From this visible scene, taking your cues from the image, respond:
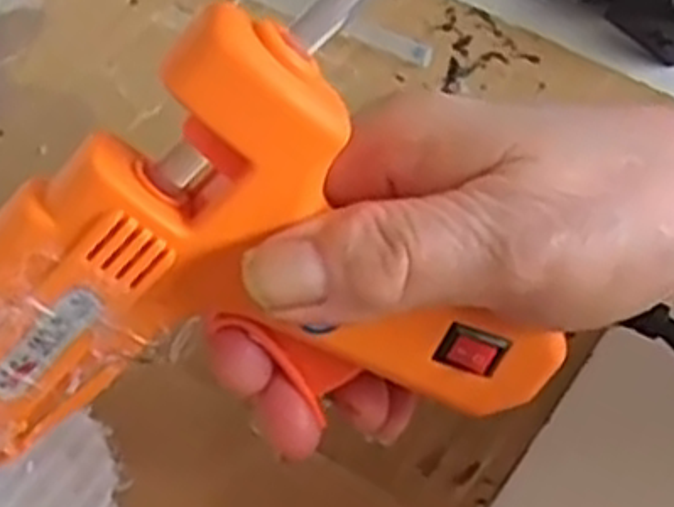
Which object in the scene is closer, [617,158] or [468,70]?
[617,158]

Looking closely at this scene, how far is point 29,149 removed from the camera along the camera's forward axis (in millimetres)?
362

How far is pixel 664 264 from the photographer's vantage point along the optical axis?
21.8 cm

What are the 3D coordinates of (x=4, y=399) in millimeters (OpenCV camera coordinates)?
(-68, 30, 225)

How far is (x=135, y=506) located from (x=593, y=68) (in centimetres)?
22.9

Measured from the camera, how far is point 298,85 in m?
0.203

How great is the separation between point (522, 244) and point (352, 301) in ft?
0.115

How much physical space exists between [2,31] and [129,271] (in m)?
0.224

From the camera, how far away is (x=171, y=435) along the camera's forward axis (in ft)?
0.948

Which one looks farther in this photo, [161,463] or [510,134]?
[161,463]

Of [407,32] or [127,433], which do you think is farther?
[407,32]

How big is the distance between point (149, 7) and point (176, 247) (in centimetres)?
22.4

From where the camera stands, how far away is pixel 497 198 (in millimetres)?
211

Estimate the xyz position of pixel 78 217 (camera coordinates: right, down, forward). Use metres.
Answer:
(-0.049, -0.007, 0.210)

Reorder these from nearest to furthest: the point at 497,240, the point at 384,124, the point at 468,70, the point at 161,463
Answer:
1. the point at 497,240
2. the point at 384,124
3. the point at 161,463
4. the point at 468,70

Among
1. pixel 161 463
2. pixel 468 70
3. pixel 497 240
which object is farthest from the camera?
pixel 468 70

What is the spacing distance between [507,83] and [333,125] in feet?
0.639

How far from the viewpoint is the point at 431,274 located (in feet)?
0.682

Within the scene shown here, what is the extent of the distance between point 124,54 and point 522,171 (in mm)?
219

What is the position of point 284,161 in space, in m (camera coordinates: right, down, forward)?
(-0.010, -0.017, 0.207)

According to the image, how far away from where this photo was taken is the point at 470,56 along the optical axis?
0.397 metres

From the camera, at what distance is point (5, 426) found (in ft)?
0.752

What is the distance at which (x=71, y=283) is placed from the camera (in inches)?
8.37
